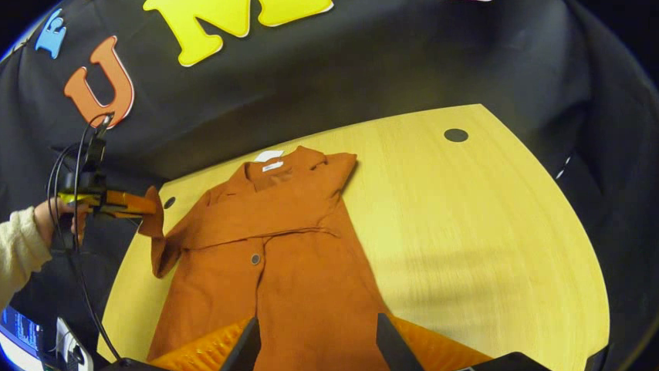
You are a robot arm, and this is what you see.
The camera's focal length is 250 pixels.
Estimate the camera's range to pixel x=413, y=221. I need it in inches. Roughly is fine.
I'd estimate 15 inches.
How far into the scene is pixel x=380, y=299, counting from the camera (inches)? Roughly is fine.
Looks like 11 inches.
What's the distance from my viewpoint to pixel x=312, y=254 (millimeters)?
Looks like 378 millimeters.
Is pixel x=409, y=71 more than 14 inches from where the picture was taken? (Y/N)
Y
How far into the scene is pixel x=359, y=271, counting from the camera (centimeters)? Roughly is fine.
Estimated at 33 centimeters.
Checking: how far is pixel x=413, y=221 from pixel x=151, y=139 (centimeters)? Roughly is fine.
Straight line: 75 centimeters.
